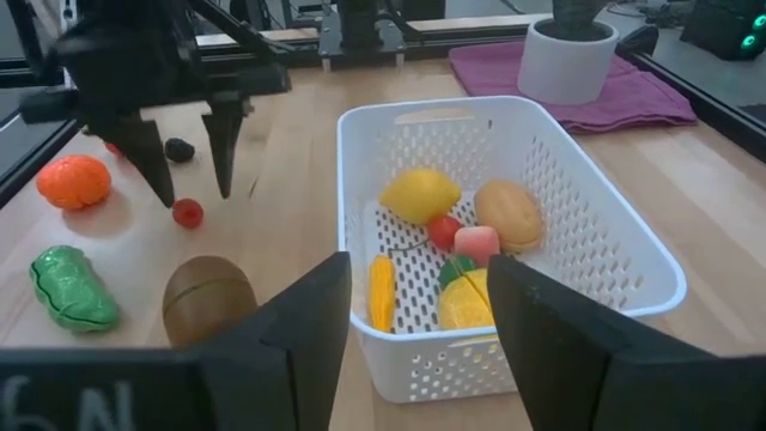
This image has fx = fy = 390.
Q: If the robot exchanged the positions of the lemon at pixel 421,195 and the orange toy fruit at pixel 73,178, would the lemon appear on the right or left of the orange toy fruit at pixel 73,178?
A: left
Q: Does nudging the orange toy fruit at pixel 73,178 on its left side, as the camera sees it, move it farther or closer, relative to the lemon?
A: closer
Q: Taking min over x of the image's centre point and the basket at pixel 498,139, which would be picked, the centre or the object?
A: the centre
